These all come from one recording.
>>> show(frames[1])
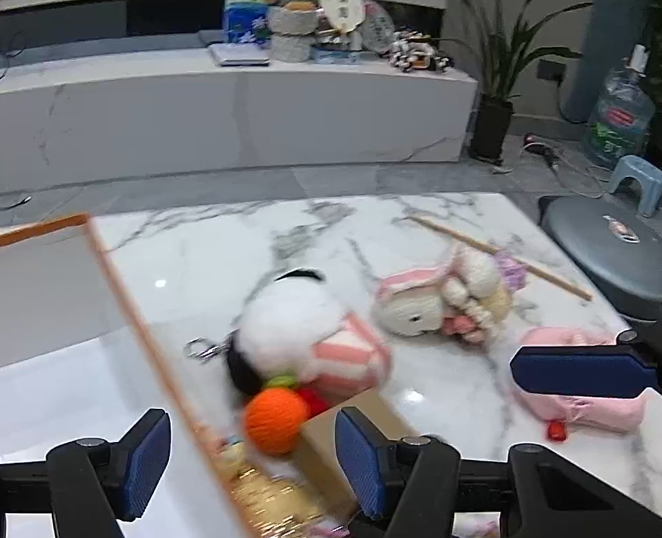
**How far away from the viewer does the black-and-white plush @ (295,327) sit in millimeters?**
Somewhere near 331 mm.

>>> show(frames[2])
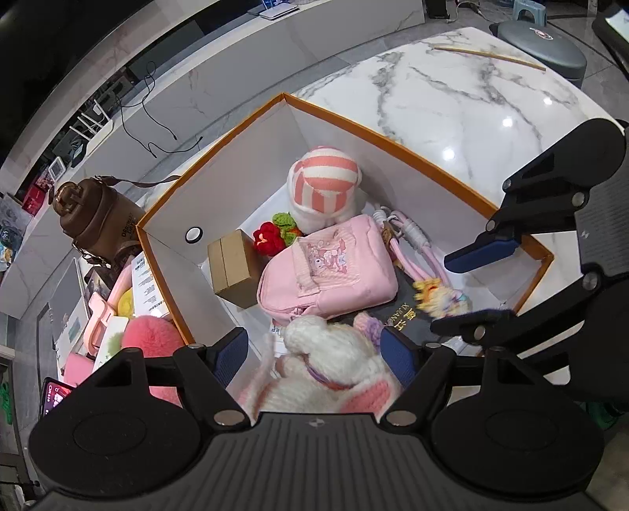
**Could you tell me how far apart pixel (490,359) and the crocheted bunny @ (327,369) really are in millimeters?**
Approximately 107 mm.

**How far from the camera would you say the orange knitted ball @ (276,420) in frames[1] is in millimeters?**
I'd say 303 mm.

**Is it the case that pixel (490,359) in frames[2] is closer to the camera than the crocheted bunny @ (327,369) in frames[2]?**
Yes

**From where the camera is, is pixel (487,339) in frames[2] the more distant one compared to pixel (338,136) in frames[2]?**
No

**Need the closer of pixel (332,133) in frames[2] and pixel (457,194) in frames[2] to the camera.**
Pixel (457,194) in frames[2] is in front.

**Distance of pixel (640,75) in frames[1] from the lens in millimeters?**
Close to 1850 mm.

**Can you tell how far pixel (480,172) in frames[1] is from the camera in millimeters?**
It's roughly 1724 mm from the lens.

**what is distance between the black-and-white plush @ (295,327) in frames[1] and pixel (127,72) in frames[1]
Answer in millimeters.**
About 1167 mm, straight-line.

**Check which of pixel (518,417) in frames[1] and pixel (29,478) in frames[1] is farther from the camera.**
Pixel (518,417) in frames[1] sits farther back.

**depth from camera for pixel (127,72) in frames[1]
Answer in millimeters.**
Looks like 1221 mm.

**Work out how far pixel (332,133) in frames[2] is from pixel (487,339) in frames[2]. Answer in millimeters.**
The distance is about 232 mm.

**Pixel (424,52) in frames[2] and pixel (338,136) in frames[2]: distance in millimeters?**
roughly 363 mm

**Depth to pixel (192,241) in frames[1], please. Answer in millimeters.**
It's about 493 mm away.

